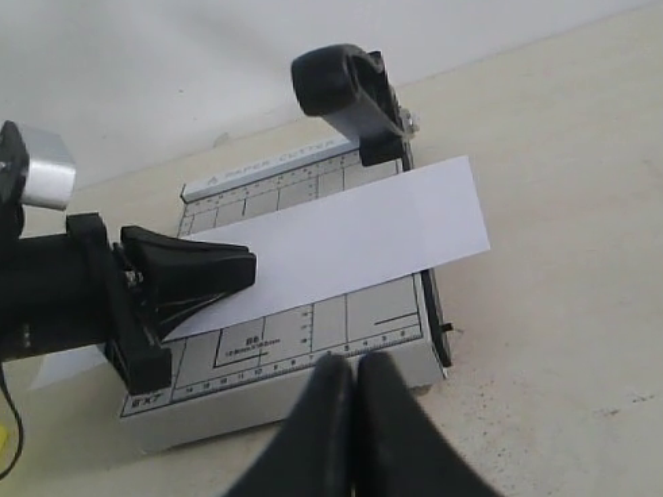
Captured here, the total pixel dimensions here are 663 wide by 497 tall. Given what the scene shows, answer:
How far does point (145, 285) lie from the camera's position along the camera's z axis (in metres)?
0.359

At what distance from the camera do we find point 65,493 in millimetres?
396

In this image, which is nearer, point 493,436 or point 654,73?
point 493,436

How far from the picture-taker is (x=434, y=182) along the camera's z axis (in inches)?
16.57

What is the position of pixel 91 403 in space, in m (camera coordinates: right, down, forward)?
(-0.156, 0.100, 0.448)

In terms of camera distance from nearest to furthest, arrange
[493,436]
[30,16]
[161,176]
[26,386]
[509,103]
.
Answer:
[493,436]
[26,386]
[509,103]
[30,16]
[161,176]

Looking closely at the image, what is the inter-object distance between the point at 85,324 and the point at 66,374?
5.22 inches

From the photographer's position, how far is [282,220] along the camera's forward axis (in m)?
0.455

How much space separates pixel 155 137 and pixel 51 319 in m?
0.360

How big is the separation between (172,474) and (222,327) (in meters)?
0.083

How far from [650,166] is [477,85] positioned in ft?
0.647

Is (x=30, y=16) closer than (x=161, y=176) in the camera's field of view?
Yes

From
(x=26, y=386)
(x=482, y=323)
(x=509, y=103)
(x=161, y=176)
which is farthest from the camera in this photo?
(x=161, y=176)

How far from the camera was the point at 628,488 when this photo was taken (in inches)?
10.99

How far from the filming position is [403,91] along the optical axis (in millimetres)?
616

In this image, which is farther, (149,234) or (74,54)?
(74,54)

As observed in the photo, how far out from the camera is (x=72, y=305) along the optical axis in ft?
1.096

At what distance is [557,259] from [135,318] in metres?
0.236

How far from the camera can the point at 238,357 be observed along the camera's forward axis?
0.370 m

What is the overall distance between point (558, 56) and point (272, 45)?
25.2 centimetres

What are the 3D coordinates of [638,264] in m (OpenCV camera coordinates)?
(0.169, 0.009, 0.364)

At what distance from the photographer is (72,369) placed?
1.485ft

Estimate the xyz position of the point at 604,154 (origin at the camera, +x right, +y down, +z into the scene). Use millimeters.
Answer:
(185, -64, 443)
